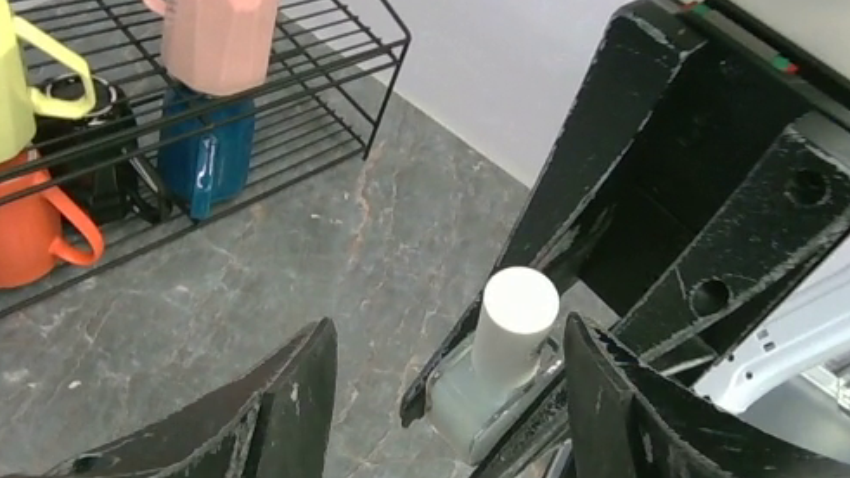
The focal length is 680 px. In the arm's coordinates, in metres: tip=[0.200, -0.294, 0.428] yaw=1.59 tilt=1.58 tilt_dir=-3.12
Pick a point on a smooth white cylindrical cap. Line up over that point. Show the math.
Smooth white cylindrical cap: pixel (520, 316)
Going straight down, the gripper lands at: (450, 334)
Gap right in the image: about 0.009 m
Gap up in the image: about -0.004 m
Image right, in the arm's axes = (cos(yaw), sin(yaw)) = (cos(1.59), sin(1.59)) = (-0.019, 1.000)
Image up, in the arm's axes = (-sin(yaw), cos(yaw)) = (-1.000, -0.019)
Move = gap right * image right + gap up * image up = 0.009 * (-0.019, 1.000) + (-0.004) * (-1.000, -0.019) = (0.004, 0.009) m
Goal = tip + move = (0.200, -0.294) + (0.004, 0.009) = (0.204, -0.285) m
Length of the move = sqrt(0.004^2 + 0.009^2) = 0.010 m
Lined up to begin with (within 0.02 m)? 0.010 < 0.02, so yes
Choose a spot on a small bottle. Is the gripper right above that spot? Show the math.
Small bottle: pixel (485, 385)
Going straight down, the gripper lands at: (450, 334)
Gap right in the image: about 0.016 m
Gap up in the image: about 0.000 m
Image right, in the arm's axes = (cos(yaw), sin(yaw)) = (cos(1.59), sin(1.59)) = (-0.019, 1.000)
Image up, in the arm's axes = (-sin(yaw), cos(yaw)) = (-1.000, -0.019)
Move = gap right * image right + gap up * image up = 0.016 * (-0.019, 1.000) + 0.000 * (-1.000, -0.019) = (0.000, 0.016) m
Goal = tip + move = (0.200, -0.294) + (0.000, 0.016) = (0.200, -0.278) m
Length of the move = sqrt(0.000^2 + 0.016^2) = 0.016 m
Lined up (within 0.02 m)? 0.016 < 0.02, so yes
